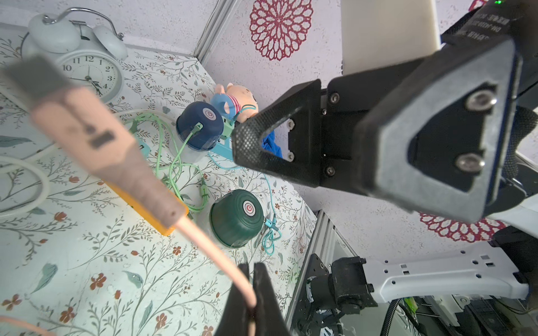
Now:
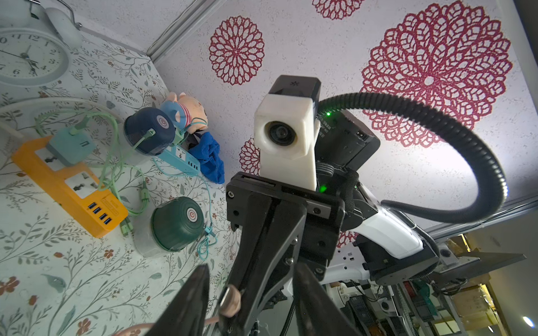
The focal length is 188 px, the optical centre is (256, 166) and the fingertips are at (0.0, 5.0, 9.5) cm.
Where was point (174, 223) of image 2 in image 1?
[231, 218]
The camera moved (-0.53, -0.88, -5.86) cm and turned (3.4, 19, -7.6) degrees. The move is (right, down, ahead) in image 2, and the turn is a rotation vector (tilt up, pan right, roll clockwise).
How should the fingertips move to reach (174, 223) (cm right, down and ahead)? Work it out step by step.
Match in image 1: (231, 218)
Lens distortion: small
Corrected for the turn = (231, 218) rotated by (-3.4, -19, 7.6) degrees = (152, 228)
Shift in x = 152 - 174 = -22 px
Pixels from centre = 152 - 256 = -104 px
Depth = (focal length * move right - pixels from centre * move ahead) / shift = (188 * (-0.53) - (-104) * (-5.86)) / (-22) = (-99.64 - 609.44) / (-22) = -709.08 / (-22) = 32.2 cm
Right of the camera ~ -13.9 cm
Down from the camera ~ 9.1 cm
Offset = (right, down, depth) - fingertips = (-13.9, 9.1, 32.2) - (0.0, 5.0, 9.5) = (-13.9, 4.1, 22.7) cm
If I closed now, would that point be between the fingertips? no
